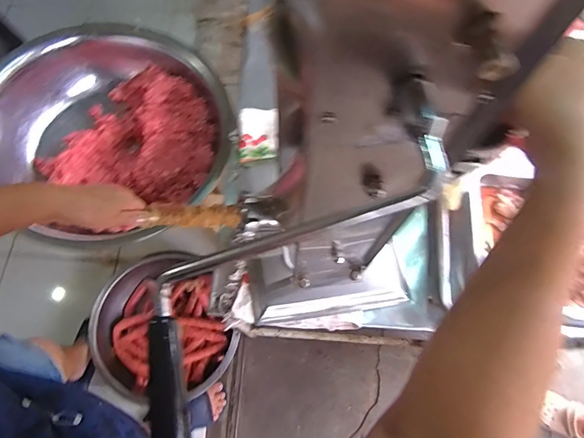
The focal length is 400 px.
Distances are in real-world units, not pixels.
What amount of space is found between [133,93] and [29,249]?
2.369 ft

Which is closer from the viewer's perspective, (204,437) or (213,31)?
(204,437)

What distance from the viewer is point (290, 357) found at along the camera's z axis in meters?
1.336

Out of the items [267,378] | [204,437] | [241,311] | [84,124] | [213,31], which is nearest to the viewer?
[241,311]

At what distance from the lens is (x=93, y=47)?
3.379 ft

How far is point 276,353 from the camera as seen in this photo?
4.405ft

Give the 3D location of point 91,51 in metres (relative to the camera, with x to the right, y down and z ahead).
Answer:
(-0.532, -0.443, 1.032)

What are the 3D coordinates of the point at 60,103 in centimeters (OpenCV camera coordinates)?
(-61.6, -30.5, 103.0)

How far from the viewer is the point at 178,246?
130.5 cm

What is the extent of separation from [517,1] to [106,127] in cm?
103.7

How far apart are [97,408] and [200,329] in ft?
2.477

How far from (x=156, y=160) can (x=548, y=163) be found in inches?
33.80

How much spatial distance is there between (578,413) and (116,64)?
1.700m

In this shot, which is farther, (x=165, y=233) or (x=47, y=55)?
(x=165, y=233)

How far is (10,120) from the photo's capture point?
0.955 meters

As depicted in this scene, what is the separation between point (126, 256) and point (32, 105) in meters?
0.528

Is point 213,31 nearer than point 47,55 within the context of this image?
No

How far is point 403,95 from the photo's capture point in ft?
0.749

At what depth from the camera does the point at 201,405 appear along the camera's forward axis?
116.9cm

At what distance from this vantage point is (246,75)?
867mm

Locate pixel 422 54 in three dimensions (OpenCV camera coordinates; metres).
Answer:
(0.070, -0.089, 0.217)

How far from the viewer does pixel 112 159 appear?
1.022 metres

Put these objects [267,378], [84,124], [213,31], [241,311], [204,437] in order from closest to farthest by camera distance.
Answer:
[241,311] → [84,124] → [204,437] → [267,378] → [213,31]
